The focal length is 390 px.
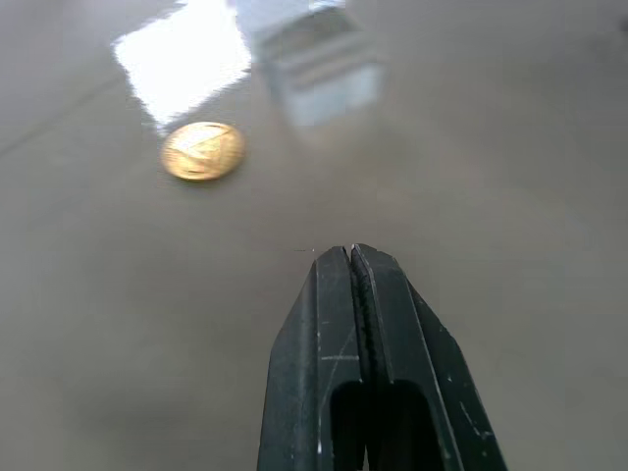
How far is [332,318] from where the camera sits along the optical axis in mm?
66

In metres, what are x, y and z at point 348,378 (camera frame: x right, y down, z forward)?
(0.005, 0.021, 0.056)

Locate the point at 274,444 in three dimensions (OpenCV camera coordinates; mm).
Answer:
(-5, 28, 51)

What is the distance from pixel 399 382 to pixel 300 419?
0.049ft

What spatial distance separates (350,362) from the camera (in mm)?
58

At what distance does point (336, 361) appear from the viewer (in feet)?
0.19

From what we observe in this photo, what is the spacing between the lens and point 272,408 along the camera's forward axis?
5.6 centimetres

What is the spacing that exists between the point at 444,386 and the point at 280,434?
0.03 m

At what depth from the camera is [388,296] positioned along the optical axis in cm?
6.8

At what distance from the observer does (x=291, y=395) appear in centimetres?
5.8

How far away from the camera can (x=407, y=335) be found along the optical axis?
61 millimetres

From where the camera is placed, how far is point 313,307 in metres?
0.07

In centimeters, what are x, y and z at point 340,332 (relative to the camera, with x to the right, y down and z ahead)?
(0.4, 1.6, 6.4)

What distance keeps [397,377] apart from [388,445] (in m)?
0.01

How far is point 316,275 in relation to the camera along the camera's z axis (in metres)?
0.08
